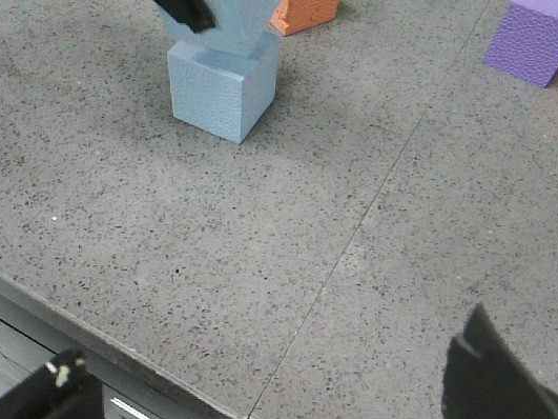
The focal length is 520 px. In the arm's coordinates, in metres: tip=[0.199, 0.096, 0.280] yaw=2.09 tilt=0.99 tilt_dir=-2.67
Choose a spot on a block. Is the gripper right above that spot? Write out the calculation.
Block: pixel (223, 92)
Spot straight below the gripper: below the image
Gap right in the image ≈ -0.020 m
Gap up in the image ≈ 0.256 m
Image right, in the arm's axes = (cos(yaw), sin(yaw)) = (cos(2.09), sin(2.09)) = (-0.496, 0.868)
Image up, in the arm's axes = (-sin(yaw), cos(yaw)) = (-0.868, -0.496)
Move = gap right × image right + gap up × image up = -0.020 × (-0.496, 0.868) + 0.256 × (-0.868, -0.496) = (-0.212, -0.144) m
Target = tip + move = (0.199, 0.096) + (-0.212, -0.144) = (-0.013, -0.048) m
Distance to move = √((-0.212)² + (-0.144)²) = 0.256 m
Lined up (within 0.02 m)? 0.256 ≥ 0.02, so no
